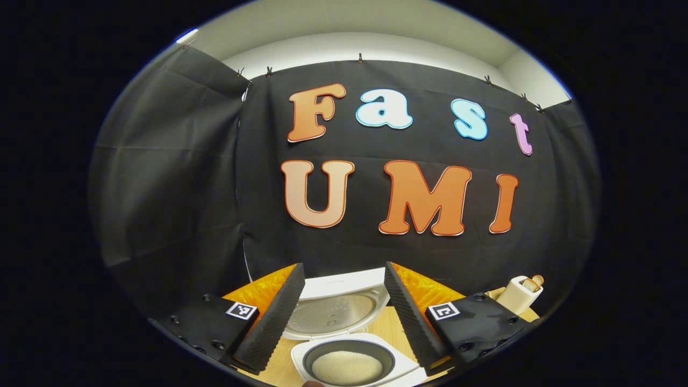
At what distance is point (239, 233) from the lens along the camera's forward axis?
71.9 cm

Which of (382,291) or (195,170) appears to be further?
(195,170)

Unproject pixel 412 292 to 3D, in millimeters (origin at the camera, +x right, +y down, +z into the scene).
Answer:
(46, 72, 89)

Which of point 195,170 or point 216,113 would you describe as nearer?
point 195,170

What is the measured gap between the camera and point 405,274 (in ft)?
0.378

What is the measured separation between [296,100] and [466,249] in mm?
1064

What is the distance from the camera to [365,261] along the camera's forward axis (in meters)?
0.632

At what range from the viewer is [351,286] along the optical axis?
0.713 feet

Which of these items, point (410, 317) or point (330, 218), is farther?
point (330, 218)

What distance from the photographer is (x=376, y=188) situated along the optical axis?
0.612m

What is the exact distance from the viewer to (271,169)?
0.722 m

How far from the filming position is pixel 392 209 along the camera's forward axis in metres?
0.599

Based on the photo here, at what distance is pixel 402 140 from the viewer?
59.0 cm

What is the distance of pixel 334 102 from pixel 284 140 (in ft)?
0.934

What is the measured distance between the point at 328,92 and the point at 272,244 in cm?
84.3

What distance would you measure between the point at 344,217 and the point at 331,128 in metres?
0.402

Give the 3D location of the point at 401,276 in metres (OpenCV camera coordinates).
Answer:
(0.046, 0.071, 0.114)

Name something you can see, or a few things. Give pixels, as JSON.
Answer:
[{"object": "toaster", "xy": [521, 293]}, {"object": "white rice cooker", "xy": [355, 344]}]
